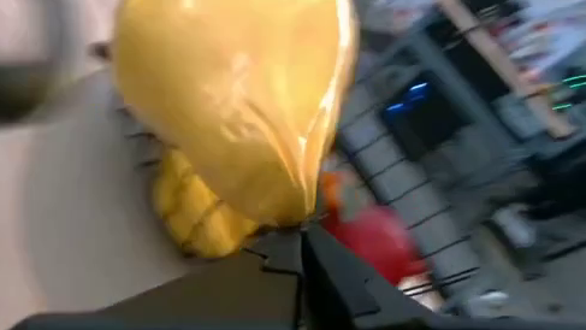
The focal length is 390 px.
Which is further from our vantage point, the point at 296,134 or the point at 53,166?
the point at 53,166

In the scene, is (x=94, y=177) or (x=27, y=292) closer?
(x=27, y=292)

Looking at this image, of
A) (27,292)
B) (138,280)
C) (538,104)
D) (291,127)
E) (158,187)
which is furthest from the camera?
(538,104)

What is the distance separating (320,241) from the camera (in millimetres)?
88

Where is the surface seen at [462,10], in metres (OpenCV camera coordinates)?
(1.085, -0.996, 2.644)

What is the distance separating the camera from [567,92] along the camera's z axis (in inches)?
103.46

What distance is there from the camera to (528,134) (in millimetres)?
2672

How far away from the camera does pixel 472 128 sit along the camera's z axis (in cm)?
271.4

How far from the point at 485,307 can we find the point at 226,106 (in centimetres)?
53.4

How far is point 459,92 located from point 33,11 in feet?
8.947

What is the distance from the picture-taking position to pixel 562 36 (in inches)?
102.77

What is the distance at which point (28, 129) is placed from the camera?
9.94 inches

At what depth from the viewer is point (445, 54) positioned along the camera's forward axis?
2688 mm

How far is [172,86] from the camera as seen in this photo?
0.344ft

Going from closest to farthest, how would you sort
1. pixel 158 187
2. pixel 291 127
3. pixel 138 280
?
1. pixel 291 127
2. pixel 138 280
3. pixel 158 187

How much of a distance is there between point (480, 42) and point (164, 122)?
2.961 m

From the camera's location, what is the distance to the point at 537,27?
2.643 meters

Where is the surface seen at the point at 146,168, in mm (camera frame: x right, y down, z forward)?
(-116, 2, 295)

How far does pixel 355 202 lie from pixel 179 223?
14.7cm

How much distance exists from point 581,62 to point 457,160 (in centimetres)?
91.3

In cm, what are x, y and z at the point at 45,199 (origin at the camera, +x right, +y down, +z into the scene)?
(-16.0, 2.2, 23.3)

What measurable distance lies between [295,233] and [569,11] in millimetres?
3159

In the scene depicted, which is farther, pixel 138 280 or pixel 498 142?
pixel 498 142
